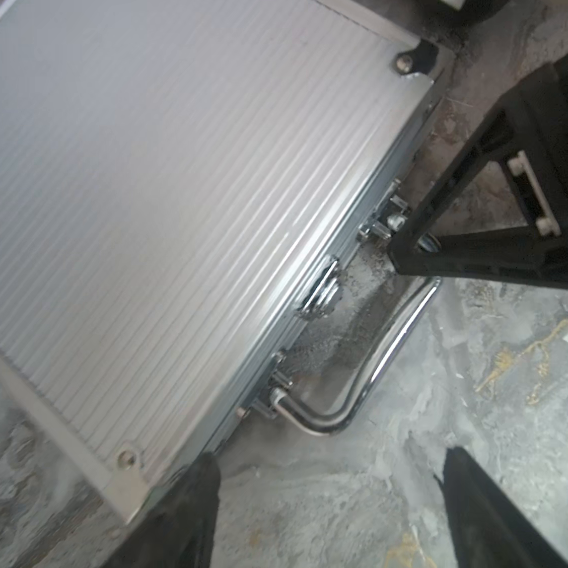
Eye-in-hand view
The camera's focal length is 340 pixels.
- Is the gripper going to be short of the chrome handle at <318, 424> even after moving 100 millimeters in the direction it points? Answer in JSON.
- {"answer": false}
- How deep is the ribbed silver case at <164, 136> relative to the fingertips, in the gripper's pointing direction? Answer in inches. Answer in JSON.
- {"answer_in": 4.0}
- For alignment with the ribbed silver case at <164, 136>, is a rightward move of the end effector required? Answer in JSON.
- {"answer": false}
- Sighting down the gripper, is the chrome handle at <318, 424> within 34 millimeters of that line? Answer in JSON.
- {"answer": false}
